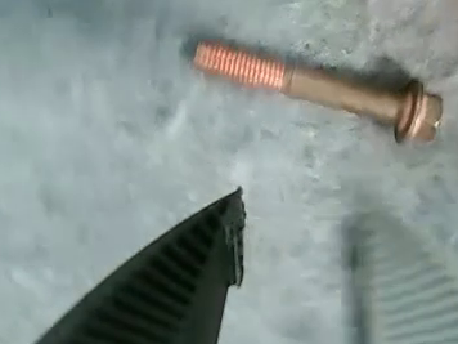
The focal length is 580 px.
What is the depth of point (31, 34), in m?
0.18
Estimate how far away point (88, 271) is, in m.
0.19
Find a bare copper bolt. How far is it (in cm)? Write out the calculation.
Location: (412, 111)
Opposite edges: (211, 74), (440, 116)
Span in pixels = sqrt((440 - 211)^2 + (116 - 74)^2) = 233 px
Actual span: about 7.3 cm
Distance from the camera = focal length * actual span / span in pixels = 580 * 7.3 / 233 = 18.2 cm
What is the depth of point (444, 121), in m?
0.19
